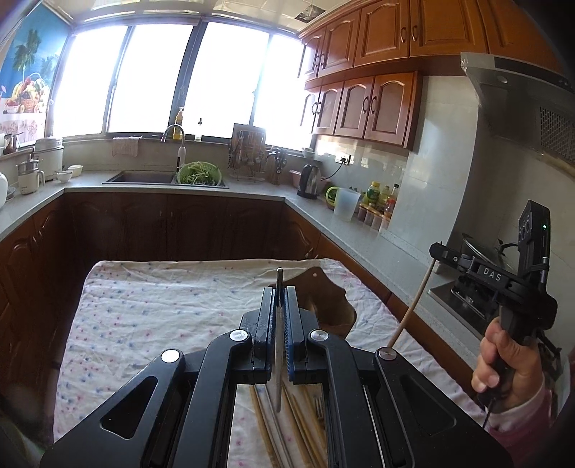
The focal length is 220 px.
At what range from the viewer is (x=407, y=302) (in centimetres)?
56.5

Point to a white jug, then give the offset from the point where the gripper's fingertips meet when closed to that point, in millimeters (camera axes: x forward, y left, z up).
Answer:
(346, 203), offset (1019, -377, 209)

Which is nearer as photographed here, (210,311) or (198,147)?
(210,311)

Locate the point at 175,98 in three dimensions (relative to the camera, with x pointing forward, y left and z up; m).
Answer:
(1.460, 0.843, 1.158)

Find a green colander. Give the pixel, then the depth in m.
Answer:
[199,174], 1.402 m

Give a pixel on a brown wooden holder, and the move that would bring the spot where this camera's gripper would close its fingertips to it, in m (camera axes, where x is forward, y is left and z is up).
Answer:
[323,299], offset (0.253, -0.086, -0.079)

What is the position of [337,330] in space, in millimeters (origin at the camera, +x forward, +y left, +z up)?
(338, -102, -157)

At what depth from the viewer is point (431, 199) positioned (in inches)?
31.15

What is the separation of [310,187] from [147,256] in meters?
1.169

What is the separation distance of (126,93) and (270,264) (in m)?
1.929

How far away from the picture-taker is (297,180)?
1.666 meters

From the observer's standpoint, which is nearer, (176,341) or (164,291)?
(176,341)

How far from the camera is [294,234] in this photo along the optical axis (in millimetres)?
1259

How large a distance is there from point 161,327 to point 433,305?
72.3 centimetres

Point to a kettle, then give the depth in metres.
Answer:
(310, 180), 1.468 metres

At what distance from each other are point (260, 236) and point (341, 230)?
0.620 meters

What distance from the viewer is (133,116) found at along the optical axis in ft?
4.606

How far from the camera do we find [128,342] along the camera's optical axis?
31.5 centimetres

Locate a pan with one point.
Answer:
(478,252)

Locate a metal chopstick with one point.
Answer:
(279, 346)

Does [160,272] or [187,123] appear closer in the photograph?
[160,272]

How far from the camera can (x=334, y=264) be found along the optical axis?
29.54 inches

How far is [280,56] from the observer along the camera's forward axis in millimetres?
1590
